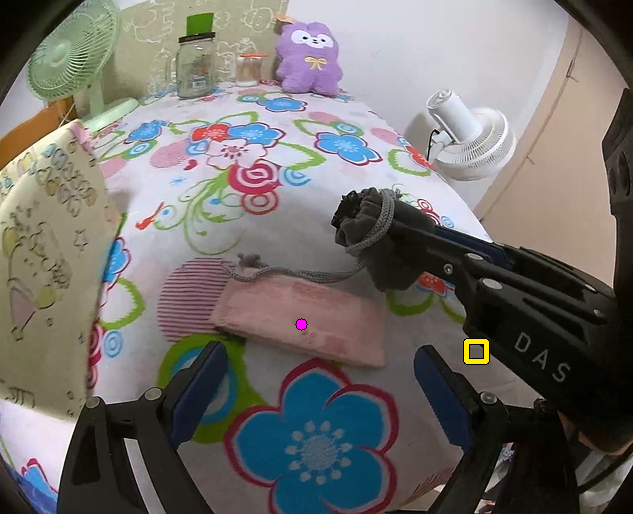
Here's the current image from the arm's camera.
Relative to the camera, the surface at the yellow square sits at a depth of 139 mm.
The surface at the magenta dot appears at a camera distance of 124 mm.
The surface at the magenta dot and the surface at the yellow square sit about 123 mm from each other.
